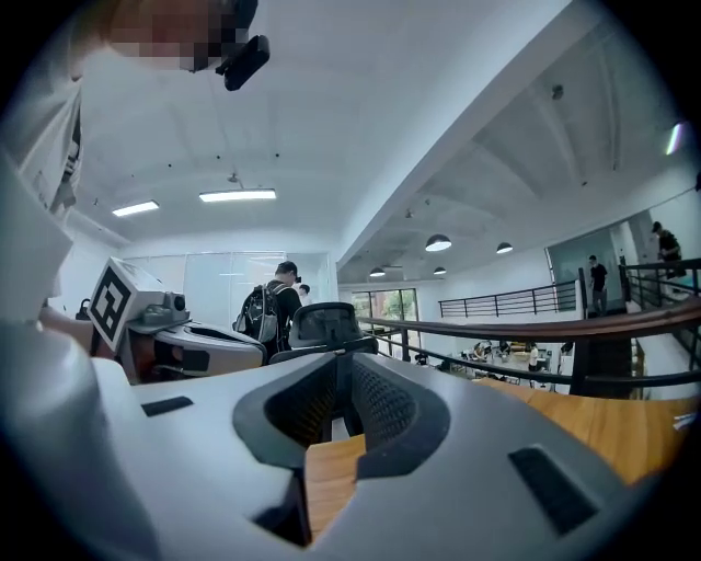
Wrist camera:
Q1. So how far away from us is point x=491, y=189 in this picture?
A1. Around 3.15 meters

Q2. Point x=236, y=268: less than 7.7 meters from camera? Answer yes or no.
A2. Yes

Q3. Estimate how far point x=253, y=155 lies from point x=441, y=186 in the physical scene.
A3. Around 3.98 meters

